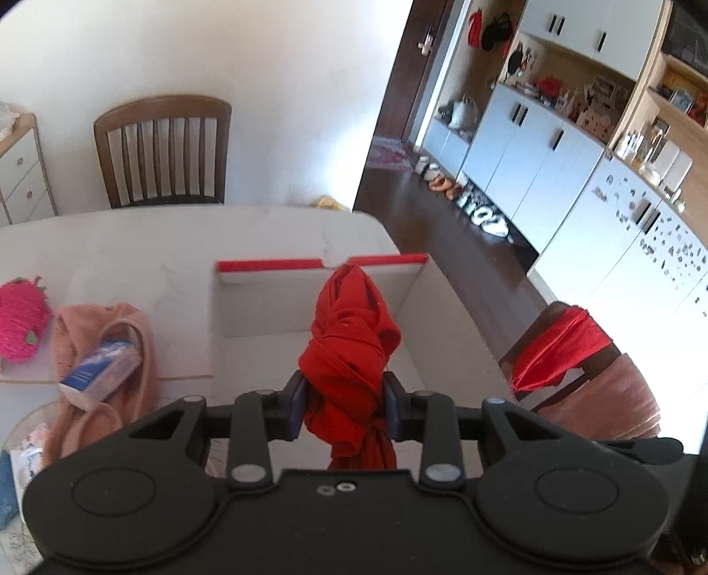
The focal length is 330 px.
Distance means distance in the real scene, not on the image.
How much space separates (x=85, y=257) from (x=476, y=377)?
19.42 inches

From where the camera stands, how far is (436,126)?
2.53 meters

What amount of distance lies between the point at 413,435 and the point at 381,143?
10.006 ft

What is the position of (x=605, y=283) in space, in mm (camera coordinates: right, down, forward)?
(1349, -92, 1346)

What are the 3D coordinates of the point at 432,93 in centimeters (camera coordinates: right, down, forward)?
(73.8, -181.6, 240.3)

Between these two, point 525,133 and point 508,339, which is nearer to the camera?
point 508,339

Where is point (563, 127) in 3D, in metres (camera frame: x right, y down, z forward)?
(1.252, -1.009, 1.418)

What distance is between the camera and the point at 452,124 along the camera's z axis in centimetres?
239.2

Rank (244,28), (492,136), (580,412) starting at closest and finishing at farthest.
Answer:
1. (580,412)
2. (244,28)
3. (492,136)

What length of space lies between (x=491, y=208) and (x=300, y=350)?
7.343 ft

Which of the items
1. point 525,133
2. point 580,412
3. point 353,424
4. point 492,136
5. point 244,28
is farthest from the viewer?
point 492,136

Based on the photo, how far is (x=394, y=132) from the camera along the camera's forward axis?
2.83m

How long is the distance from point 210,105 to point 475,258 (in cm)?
161.6

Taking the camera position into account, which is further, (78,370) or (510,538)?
(78,370)

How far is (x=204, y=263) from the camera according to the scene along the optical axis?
38.6 cm

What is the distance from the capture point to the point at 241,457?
0.211 ft

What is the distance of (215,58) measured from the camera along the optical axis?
77.3 centimetres

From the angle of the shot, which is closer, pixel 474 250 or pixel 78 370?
pixel 78 370

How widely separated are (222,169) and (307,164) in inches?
13.76

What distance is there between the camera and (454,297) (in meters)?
0.30

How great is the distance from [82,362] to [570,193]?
6.759ft

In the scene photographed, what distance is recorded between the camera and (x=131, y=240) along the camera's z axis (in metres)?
0.38

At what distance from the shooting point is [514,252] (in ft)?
6.67
